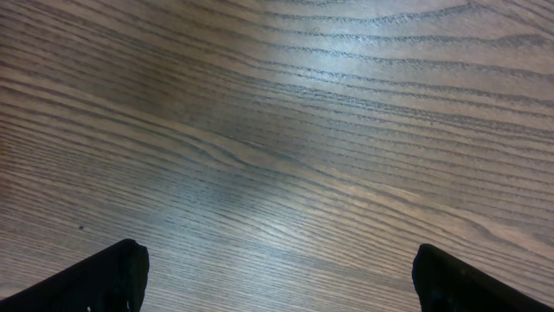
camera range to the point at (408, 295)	0.236 m.
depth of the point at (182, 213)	0.199 m.
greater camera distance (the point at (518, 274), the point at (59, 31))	The point at (518, 274).
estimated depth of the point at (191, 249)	0.210 m.
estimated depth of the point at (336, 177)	0.195 m.
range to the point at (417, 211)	0.207 m.
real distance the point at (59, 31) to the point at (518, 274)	0.373 m.
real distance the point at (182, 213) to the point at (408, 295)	0.197 m.
